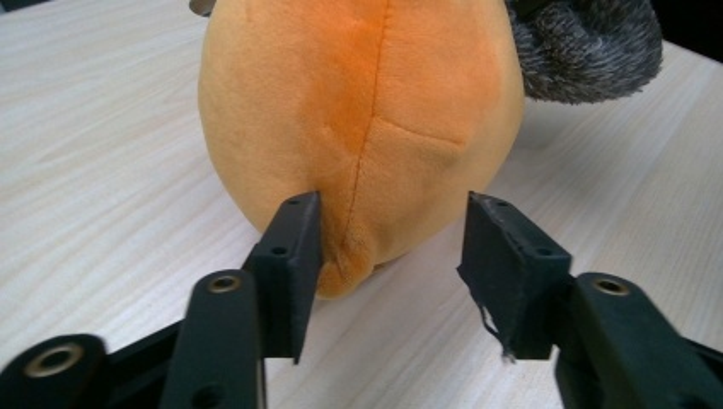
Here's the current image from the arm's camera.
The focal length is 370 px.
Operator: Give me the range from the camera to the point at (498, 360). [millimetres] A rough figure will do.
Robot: 154 mm
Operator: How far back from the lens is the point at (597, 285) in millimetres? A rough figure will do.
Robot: 68 mm
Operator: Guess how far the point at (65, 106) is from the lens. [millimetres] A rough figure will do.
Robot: 224 mm
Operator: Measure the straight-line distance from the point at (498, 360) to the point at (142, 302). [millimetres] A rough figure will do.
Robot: 153 mm
